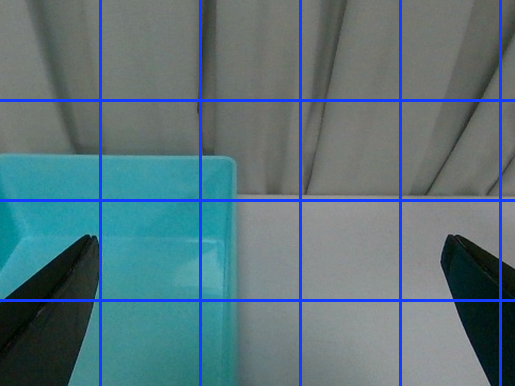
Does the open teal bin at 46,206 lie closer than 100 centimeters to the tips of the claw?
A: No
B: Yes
B

